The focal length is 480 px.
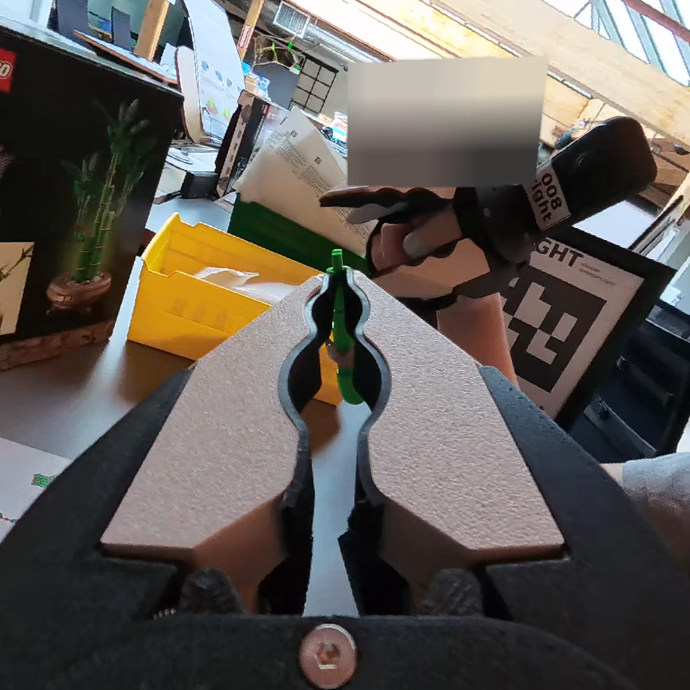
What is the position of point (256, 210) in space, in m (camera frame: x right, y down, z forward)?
(-0.163, -0.251, 0.868)

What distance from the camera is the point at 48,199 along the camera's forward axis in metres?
0.364

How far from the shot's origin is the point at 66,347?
0.466 meters

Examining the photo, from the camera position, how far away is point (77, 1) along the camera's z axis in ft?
12.412

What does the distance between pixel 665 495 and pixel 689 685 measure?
41.8cm

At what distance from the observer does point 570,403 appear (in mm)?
688

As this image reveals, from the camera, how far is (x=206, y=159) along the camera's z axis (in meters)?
1.528

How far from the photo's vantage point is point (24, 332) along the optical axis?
412mm

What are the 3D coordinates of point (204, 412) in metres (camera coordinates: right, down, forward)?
(-0.025, 0.011, 0.086)

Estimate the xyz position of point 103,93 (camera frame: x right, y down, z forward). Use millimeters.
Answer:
(-184, -193, 355)

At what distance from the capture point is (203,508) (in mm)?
71

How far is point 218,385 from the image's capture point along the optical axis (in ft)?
0.303

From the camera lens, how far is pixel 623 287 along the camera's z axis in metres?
0.621
